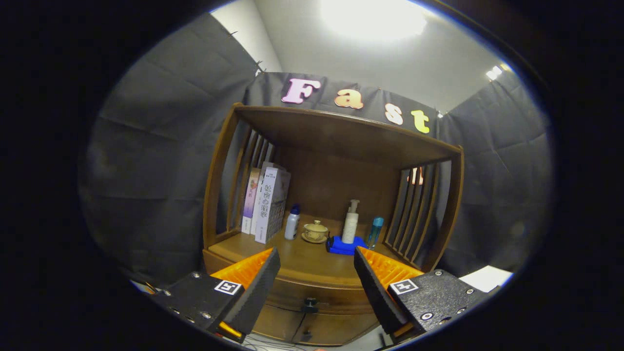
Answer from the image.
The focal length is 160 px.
How much distance lies between the small white bottle seen at (291, 223) and the slim blue bottle seen at (376, 231), point to point? I need it in millimeters.
Answer: 288
How much distance lies between the pump bottle seen at (349, 223) and the saucer seen at (313, 241), point to point? I need it in millimeters.
Answer: 140
How much distance lies between the wooden cabinet seen at (336, 146) and the surface at (219, 217), point to point? I need it in millimeters.
Answer: 854
How much distance lies between the surface at (313, 251) and the surface at (404, 175), point to point? I need it in millimeters.
Answer: 464
